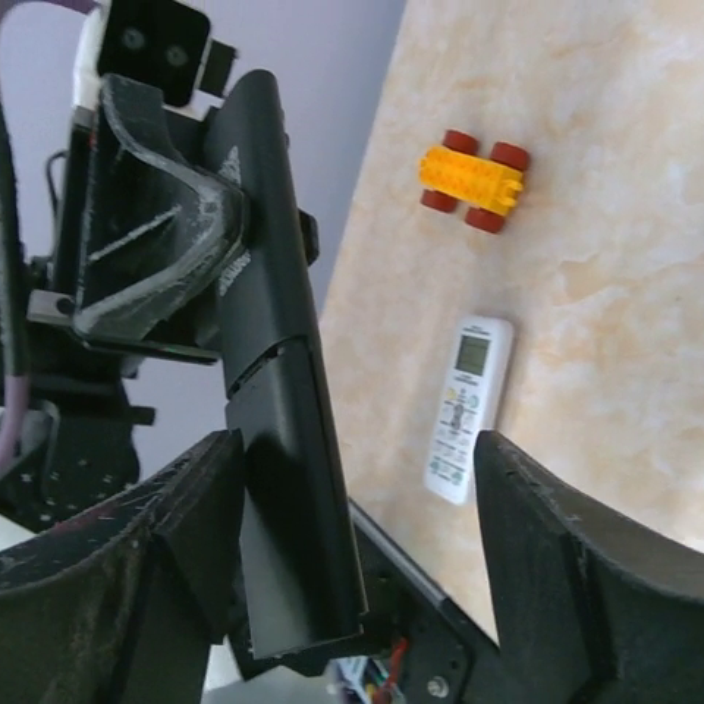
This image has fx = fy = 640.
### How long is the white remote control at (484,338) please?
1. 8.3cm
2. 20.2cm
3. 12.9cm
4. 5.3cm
3

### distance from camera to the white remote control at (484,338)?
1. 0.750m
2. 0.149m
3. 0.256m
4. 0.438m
4

